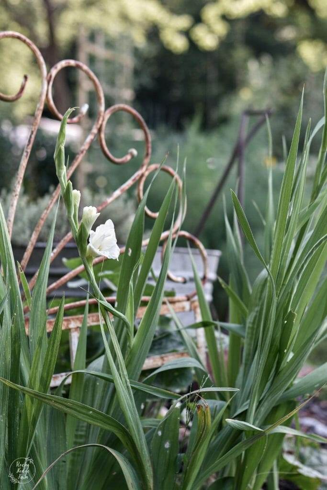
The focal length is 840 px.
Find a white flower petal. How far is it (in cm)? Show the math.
Position in the image: (104, 241)
Opposite edges: (103, 224), (105, 256)
Apparent span = sqrt((105 - 103)**2 + (256 - 224)**2) = 32 px
Real span ~ 6.3 cm
Distance from the camera = focal length * real span / apparent span = 840 * 6.3 / 32 = 165.4 cm
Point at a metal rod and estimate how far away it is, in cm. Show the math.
Position in the image: (230, 165)
Opposite edges: (194, 234), (266, 108)
Apparent span = sqrt((266 - 194)**2 + (234 - 108)**2) = 145 px
Real span ~ 59.8 cm
Distance from the camera = focal length * real span / apparent span = 840 * 59.8 / 145 = 346.4 cm
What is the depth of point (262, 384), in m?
1.838
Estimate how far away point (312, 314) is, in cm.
192.4
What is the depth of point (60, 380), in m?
2.073
